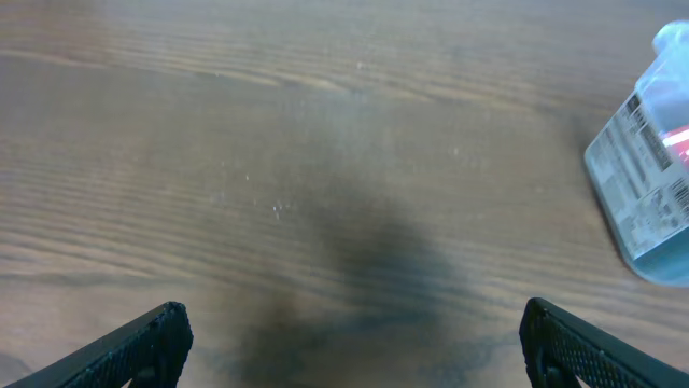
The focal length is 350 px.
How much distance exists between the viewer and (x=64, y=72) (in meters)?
0.305

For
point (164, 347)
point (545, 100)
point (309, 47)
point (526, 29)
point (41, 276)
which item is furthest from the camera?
point (526, 29)

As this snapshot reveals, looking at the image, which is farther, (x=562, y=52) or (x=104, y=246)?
(x=562, y=52)

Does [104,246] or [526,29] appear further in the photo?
[526,29]

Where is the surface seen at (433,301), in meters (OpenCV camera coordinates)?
(0.051, 0.063, 0.208)

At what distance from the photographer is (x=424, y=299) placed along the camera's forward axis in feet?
0.684

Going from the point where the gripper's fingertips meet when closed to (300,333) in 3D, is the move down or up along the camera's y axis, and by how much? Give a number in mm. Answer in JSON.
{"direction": "down", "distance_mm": 44}

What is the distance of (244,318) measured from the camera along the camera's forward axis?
0.199 metres

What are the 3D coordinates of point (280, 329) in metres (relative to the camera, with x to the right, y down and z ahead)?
(-0.038, 0.076, 0.196)

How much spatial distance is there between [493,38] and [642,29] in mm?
170

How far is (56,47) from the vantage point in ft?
1.058

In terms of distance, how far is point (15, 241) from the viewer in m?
0.218

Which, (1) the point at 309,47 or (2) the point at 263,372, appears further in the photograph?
(1) the point at 309,47

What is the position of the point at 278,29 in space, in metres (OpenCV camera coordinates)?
(-0.069, -0.166, 0.349)

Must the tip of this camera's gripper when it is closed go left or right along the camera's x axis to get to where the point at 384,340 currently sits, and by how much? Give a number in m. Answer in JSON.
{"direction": "right", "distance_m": 0.022}

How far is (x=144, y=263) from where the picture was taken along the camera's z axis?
21.4 centimetres

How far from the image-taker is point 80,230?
22.5cm

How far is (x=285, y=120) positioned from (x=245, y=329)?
0.161m

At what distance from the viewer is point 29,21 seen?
0.344 m

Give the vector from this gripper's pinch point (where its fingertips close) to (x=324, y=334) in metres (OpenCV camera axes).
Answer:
(-0.012, 0.045, 0.100)

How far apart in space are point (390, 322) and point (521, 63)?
28.0 centimetres

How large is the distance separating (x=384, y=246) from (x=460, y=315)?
60 mm

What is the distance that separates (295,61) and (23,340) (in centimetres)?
27.4

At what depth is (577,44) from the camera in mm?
354

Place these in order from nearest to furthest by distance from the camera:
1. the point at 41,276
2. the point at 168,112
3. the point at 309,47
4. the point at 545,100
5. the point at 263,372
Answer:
the point at 263,372 → the point at 41,276 → the point at 168,112 → the point at 545,100 → the point at 309,47

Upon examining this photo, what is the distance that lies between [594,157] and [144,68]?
0.377m

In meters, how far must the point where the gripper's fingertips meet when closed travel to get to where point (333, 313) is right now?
0.113
